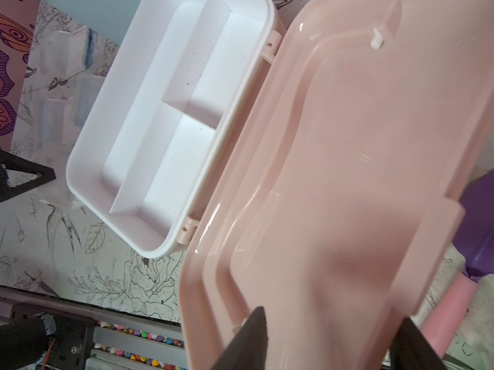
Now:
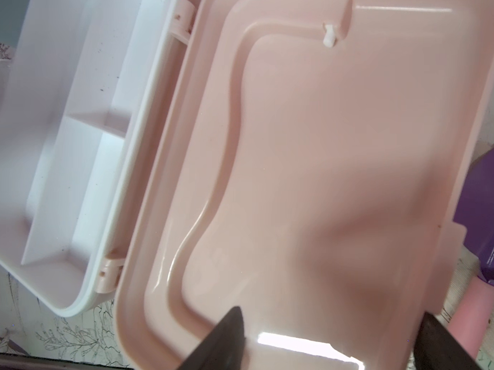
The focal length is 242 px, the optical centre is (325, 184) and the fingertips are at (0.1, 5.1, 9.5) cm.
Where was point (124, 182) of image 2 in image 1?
[209, 162]
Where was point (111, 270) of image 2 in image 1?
[190, 228]
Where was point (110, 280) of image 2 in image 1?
[188, 235]
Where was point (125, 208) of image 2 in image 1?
[206, 182]
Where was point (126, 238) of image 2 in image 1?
[201, 206]
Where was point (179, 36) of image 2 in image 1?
[267, 57]
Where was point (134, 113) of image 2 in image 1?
[224, 112]
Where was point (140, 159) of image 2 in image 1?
[222, 147]
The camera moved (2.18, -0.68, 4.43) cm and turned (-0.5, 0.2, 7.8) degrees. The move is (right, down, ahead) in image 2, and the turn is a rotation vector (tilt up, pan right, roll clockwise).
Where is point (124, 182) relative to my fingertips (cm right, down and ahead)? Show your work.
In image 1: (209, 162)
Lens distortion: small
With the camera's turn undone = (209, 162) rotated by (0.5, -0.2, -7.8) degrees = (206, 176)
Parallax in x = 206 - 124 = 82 px
Pixels from centre = 206 - 325 = -119 px
Depth = (focal length * move right - pixels from centre * move ahead) / parallax = (242 * 2.18 - (-119) * 4.43) / 82 = (527.56 - (-527.17)) / 82 = 1054.73 / 82 = 12.9 cm
Right of the camera = (x - centre x) * depth / focal length = (124 - 325) * 12.9 / 242 = -10.7 cm
Down from the camera = (y - centre y) * depth / focal length = (182 - 184) * 12.9 / 242 = -0.1 cm
From the fingertips = (right, down, depth) - fingertips = (-10.7, -0.1, 12.9) - (0.1, 5.1, 9.5) = (-10.8, -5.2, 3.4) cm
Is that point where the fingertips would close? no
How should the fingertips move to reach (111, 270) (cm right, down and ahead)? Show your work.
In image 1: (190, 228)
Lens distortion: small
With the camera's turn undone = (190, 228) rotated by (0.5, -0.2, -7.8) degrees = (196, 244)
Parallax in x = 196 - 111 = 85 px
Pixels from centre = 196 - 325 = -129 px
Depth = (focal length * move right - pixels from centre * move ahead) / parallax = (242 * 2.18 - (-129) * 4.43) / 85 = (527.56 - (-571.47)) / 85 = 1099.03 / 85 = 12.9 cm
Right of the camera ~ -11.5 cm
Down from the camera ~ 4.3 cm
From the fingertips = (right, down, depth) - fingertips = (-11.5, 4.3, 12.9) - (0.1, 5.1, 9.5) = (-11.6, -0.8, 3.4) cm
Is that point where the fingertips would close? no
